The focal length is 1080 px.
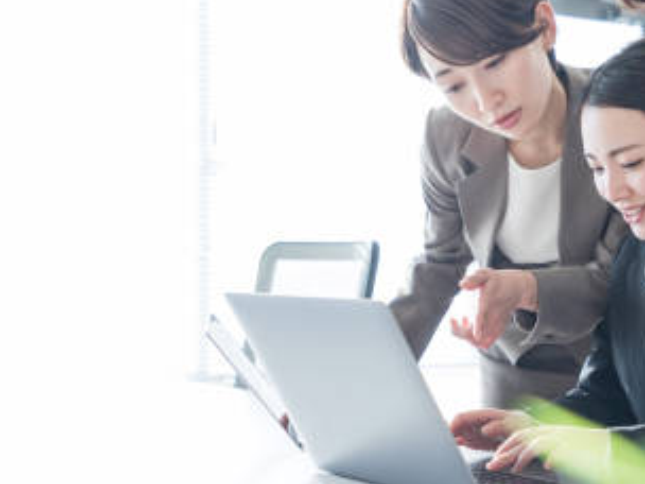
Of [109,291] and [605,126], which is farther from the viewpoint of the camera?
[109,291]

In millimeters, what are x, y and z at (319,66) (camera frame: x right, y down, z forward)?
(-9, -621, 3873)

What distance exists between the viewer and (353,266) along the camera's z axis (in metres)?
2.52

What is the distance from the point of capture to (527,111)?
5.98 ft

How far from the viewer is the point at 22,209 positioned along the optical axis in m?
3.51

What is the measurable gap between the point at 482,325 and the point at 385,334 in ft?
1.48

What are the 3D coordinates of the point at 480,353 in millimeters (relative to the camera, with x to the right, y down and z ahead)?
(294, 207, 1989)

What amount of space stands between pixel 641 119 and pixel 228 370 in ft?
8.61

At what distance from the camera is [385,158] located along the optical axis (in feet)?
13.1

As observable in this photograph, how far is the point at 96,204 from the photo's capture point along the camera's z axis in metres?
3.59

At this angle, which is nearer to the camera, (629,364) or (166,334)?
(629,364)

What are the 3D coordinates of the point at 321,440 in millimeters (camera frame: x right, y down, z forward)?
(-1, 242, 1320)

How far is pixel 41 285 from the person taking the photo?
3544mm

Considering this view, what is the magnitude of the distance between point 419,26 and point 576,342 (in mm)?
609

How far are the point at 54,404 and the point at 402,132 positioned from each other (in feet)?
6.97

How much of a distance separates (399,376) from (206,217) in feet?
9.11

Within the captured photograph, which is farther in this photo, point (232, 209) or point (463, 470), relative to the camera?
point (232, 209)

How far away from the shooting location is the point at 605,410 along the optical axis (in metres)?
1.61

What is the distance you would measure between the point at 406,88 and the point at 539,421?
8.86 ft

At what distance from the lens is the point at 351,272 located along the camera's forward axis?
99.2 inches

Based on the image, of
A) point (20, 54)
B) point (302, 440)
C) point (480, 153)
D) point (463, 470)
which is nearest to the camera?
point (463, 470)

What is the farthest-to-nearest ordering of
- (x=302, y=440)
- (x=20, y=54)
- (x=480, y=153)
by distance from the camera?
1. (x=20, y=54)
2. (x=480, y=153)
3. (x=302, y=440)

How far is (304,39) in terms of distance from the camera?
385 cm
